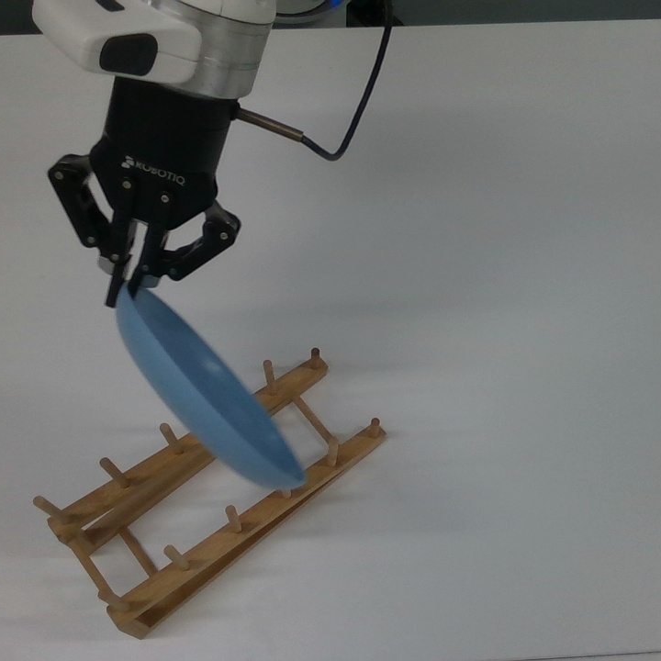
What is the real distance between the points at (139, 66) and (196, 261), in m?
0.149
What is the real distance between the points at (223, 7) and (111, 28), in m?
0.062
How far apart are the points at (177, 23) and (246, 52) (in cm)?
4.6
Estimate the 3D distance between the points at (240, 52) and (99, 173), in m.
0.131
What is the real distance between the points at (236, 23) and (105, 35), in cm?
7.4
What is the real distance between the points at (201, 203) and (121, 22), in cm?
13.5
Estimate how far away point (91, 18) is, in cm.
43.0
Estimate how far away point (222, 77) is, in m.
0.475
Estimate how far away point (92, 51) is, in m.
0.427
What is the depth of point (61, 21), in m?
0.431
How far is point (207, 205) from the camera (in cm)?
54.2
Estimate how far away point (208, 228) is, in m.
0.555
